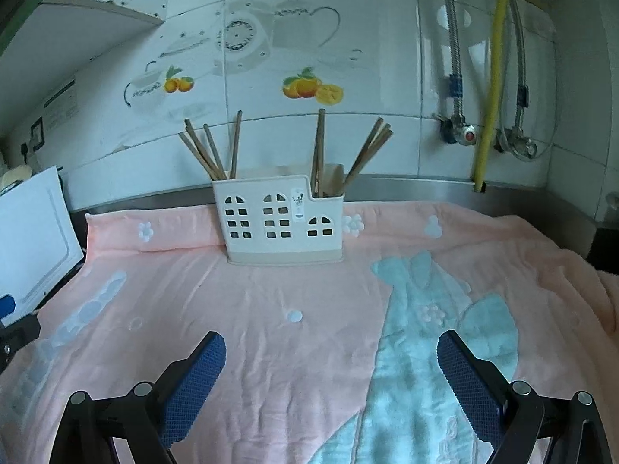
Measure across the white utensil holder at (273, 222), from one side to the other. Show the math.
Real span: about 15.6 cm
Edge pixels: (276, 167), (283, 264)
Span in pixels = sqrt((283 - 276)^2 + (264 - 167)^2) = 97 px
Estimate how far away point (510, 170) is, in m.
0.421
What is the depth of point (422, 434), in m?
0.180
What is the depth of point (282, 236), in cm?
39.0
